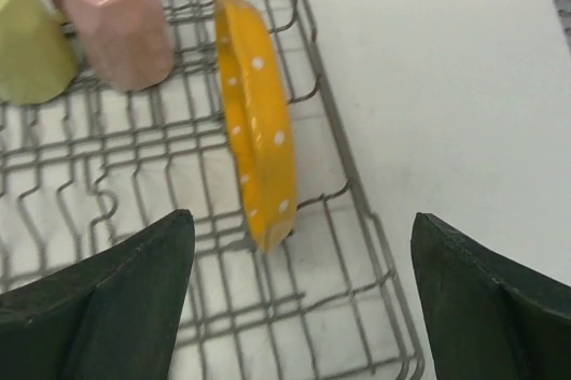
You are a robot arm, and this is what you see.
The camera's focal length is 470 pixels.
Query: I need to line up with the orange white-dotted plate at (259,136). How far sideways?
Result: 27 millimetres left
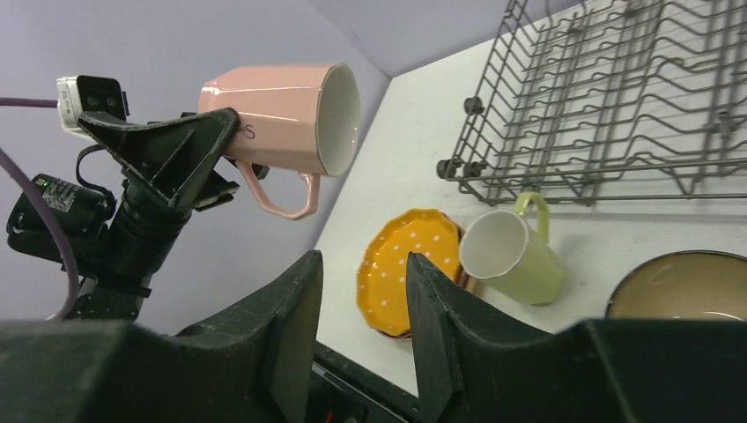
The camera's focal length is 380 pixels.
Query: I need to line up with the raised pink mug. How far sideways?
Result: 57 millimetres left
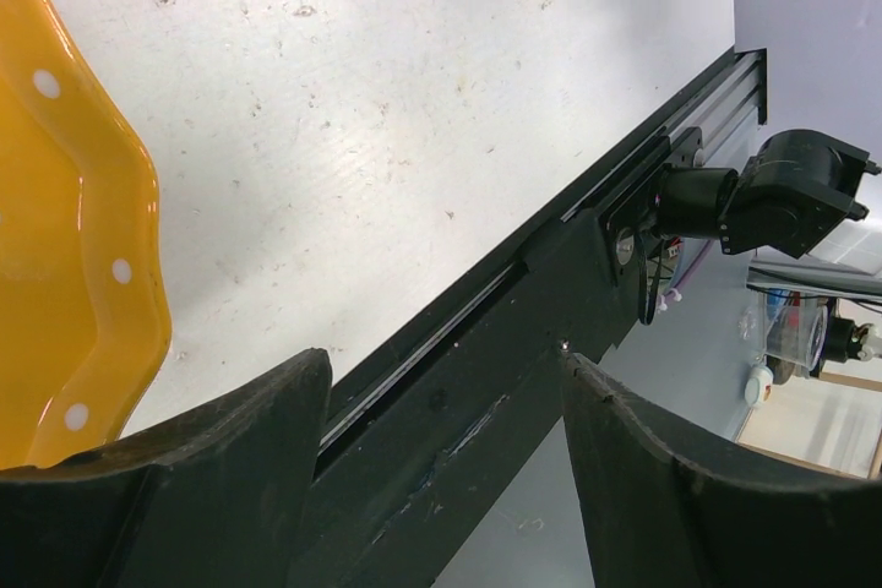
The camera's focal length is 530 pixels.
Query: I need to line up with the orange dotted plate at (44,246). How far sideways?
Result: 102 millimetres left
